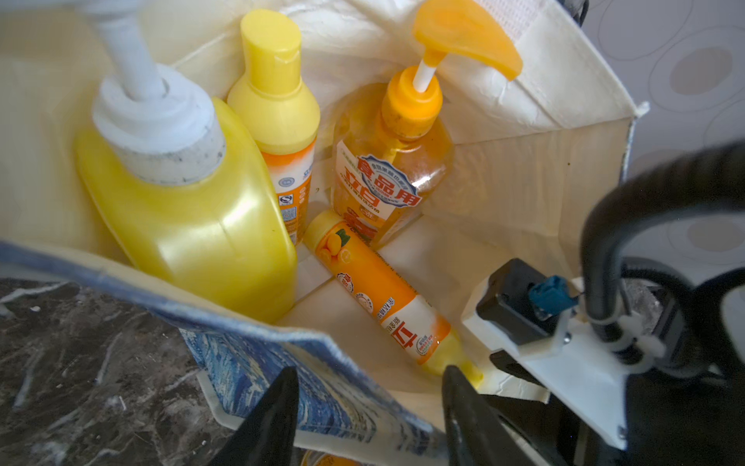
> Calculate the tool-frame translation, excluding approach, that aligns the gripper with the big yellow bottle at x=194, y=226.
Left: 7.6 cm, up: 3.9 cm.
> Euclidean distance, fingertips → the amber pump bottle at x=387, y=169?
14.6 cm.
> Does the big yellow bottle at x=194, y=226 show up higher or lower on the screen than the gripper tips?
Higher.
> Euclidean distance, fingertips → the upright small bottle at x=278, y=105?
13.0 cm.
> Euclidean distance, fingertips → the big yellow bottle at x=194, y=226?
9.5 cm.
